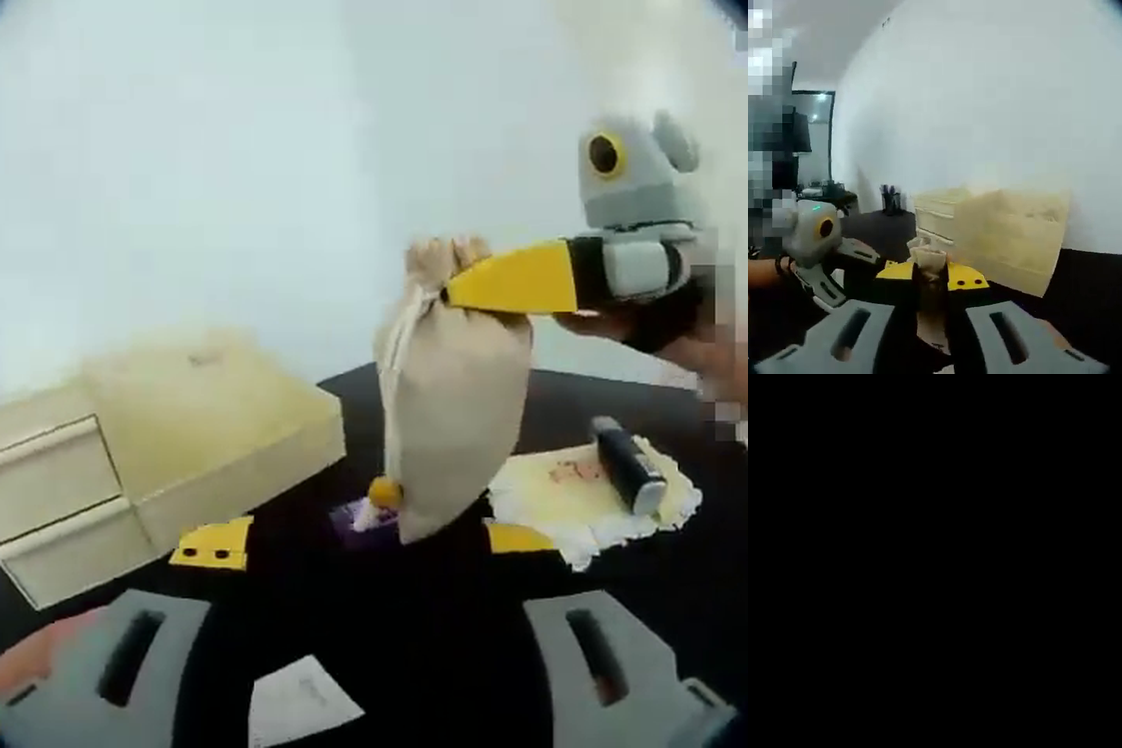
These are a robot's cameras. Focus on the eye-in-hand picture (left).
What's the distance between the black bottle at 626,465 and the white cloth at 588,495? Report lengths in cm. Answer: 3.8 cm
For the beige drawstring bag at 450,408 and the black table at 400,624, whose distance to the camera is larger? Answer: the black table
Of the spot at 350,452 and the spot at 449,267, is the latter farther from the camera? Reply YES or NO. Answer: NO
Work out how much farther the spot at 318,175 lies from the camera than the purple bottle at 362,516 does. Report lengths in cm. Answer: 34.3 cm
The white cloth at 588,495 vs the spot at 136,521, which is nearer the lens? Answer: the spot at 136,521
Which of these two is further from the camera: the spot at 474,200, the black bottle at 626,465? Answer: the spot at 474,200
